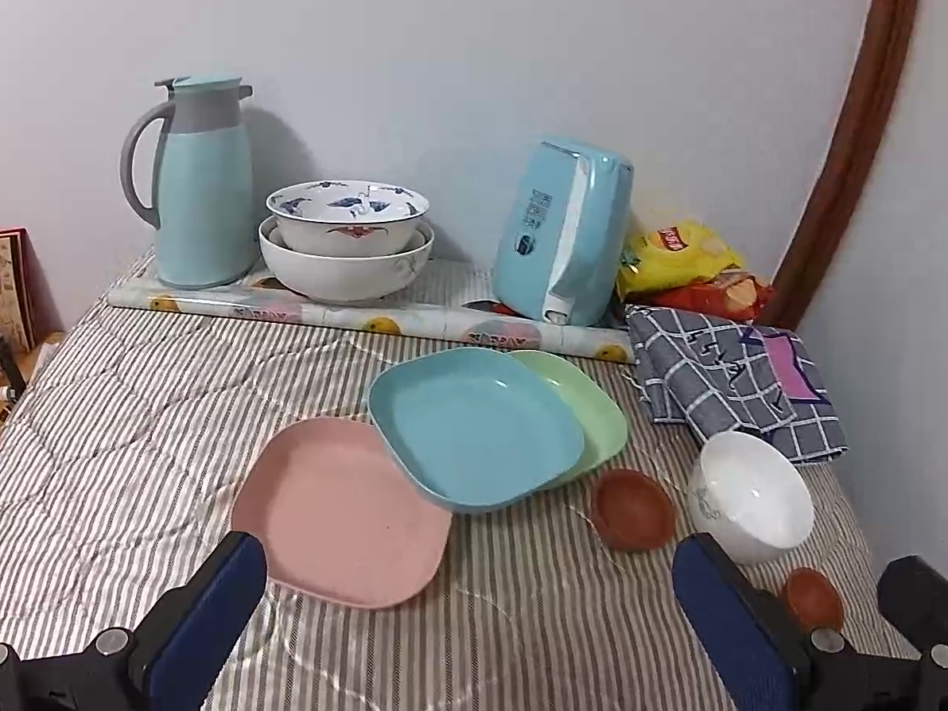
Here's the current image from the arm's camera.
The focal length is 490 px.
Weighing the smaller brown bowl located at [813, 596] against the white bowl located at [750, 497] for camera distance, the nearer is the smaller brown bowl.
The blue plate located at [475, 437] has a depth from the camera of 36.1 cm.
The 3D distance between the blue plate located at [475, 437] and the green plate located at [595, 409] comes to 13.6 cm.
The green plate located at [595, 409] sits 43.8 cm from the camera.
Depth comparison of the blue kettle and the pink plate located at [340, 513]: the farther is the blue kettle.
